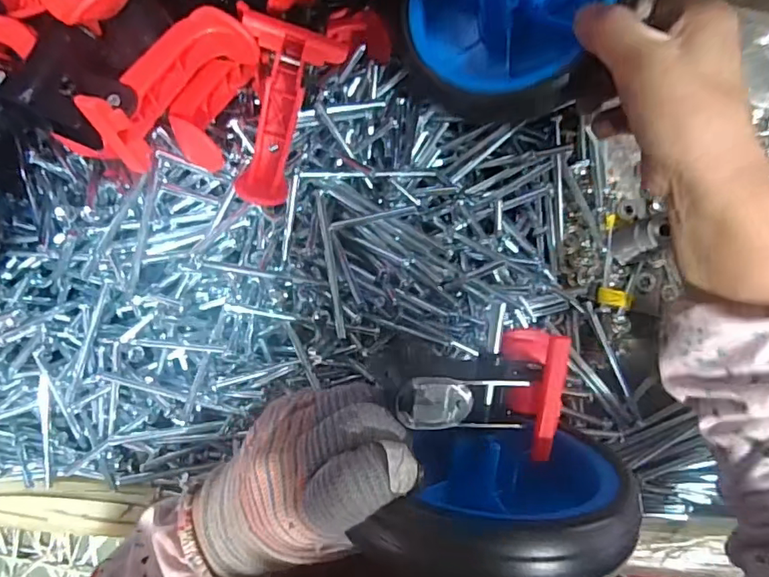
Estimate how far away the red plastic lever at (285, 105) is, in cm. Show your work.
Opposite edges: (280, 19), (274, 207)
Physical size ≈ 10.6 cm
Size in the image = √((280 - 274)² + (207 - 19)²) = 188 px
Focal length ≈ 530 px
Distance from the camera = focal length × physical size / size in the image = 530 × 10.6 / 188 = 29.9 cm
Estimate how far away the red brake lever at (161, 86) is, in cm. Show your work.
Opposite edges: (98, 157), (255, 40)
Physical size ≈ 10.8 cm
Size in the image = √((255 - 98)² + (157 - 40)²) = 196 px
Distance from the camera = focal length × physical size / size in the image = 530 × 10.8 / 196 = 29.2 cm
